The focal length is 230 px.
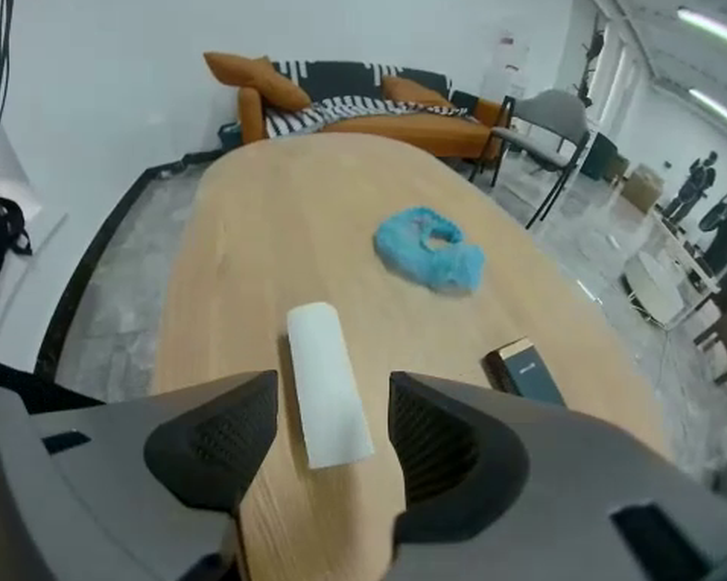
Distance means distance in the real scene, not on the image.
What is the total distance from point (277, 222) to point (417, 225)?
179 mm

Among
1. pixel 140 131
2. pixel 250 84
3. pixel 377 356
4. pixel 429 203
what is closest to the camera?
pixel 377 356

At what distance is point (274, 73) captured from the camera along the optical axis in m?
0.735

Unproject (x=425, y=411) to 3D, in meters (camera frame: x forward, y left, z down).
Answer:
(0.082, -0.023, 0.045)

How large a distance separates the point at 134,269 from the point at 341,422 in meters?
1.089

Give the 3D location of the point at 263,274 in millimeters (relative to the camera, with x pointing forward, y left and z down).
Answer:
(224, 103, -15)

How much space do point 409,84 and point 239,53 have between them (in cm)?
117.5

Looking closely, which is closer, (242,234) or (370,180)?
(242,234)

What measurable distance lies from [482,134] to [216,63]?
1595mm

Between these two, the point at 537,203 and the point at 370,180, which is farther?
the point at 537,203

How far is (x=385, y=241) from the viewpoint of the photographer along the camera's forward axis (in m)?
0.252

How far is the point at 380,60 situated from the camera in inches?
46.53

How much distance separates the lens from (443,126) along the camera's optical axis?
116.1 cm

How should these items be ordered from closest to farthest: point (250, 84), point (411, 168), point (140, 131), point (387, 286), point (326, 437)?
point (326, 437), point (387, 286), point (411, 168), point (250, 84), point (140, 131)

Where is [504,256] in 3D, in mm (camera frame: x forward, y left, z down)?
(292, -193, -42)

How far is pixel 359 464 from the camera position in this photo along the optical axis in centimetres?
14.1

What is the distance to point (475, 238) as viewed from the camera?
0.307 m

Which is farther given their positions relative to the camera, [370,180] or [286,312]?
[370,180]

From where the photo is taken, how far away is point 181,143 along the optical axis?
1.083m

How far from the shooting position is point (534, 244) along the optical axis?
0.321m

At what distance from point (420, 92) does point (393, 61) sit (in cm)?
35.9

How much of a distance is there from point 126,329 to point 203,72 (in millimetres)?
1554

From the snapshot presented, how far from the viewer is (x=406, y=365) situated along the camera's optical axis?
0.619 feet
